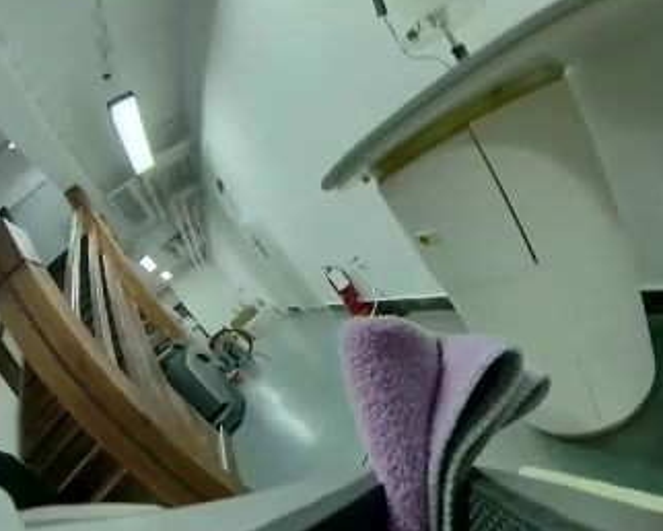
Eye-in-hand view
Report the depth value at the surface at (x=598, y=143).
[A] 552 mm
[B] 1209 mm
[A] 552 mm
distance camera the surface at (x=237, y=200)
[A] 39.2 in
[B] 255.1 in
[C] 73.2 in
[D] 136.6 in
[D] 136.6 in
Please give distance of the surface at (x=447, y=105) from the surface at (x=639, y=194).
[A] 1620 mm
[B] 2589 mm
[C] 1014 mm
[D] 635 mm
[D] 635 mm
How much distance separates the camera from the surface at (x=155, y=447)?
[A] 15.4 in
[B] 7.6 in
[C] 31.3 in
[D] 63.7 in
[C] 31.3 in
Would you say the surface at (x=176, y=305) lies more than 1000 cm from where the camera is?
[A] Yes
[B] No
[B] No
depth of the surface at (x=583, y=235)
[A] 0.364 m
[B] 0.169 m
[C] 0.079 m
[A] 0.364 m
